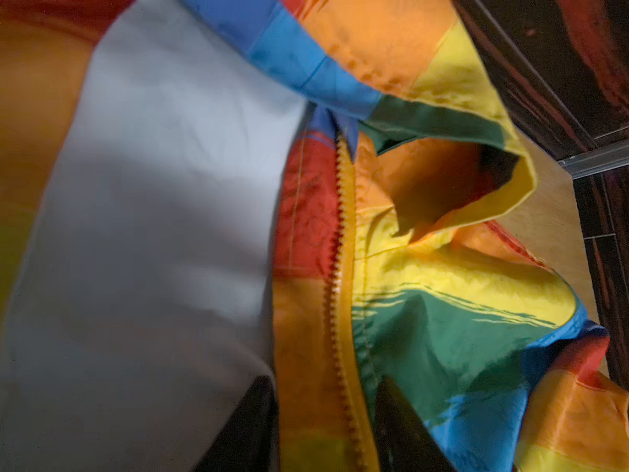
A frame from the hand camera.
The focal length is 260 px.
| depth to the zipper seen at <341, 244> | 111 millimeters |
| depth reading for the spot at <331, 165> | 116 millimeters |
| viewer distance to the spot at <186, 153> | 93 millimeters |
